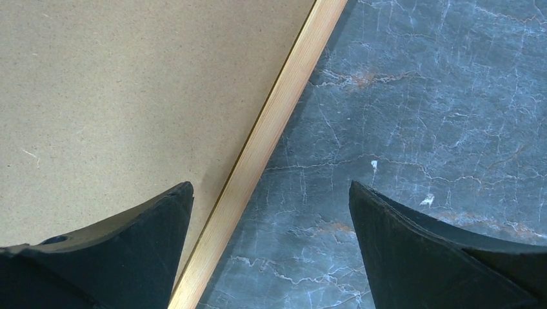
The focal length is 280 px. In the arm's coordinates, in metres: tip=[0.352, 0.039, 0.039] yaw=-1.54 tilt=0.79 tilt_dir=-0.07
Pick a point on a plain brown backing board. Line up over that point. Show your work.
Plain brown backing board: pixel (137, 80)
Where the gripper would land: (265, 176)
Offset right in the picture ≈ -0.075 m
Offset up in the picture ≈ 0.060 m
Picture right, in the arm's axes = (cos(yaw), sin(yaw)) = (cos(-1.54), sin(-1.54)) = (0.031, -1.000)
Picture up, in the arm's axes = (-sin(yaw), cos(yaw)) = (1.000, 0.031)
Move = offset right · picture right + offset up · picture up = -0.075 · (0.031, -1.000) + 0.060 · (1.000, 0.031) = (0.058, 0.077) m
Goal = tip + move = (0.352, 0.039) + (0.058, 0.077) = (0.410, 0.116) m
Length of the move = √(0.058² + 0.077²) = 0.096 m
Lined up already (within 0.02 m)? 0.096 ≥ 0.02, so no
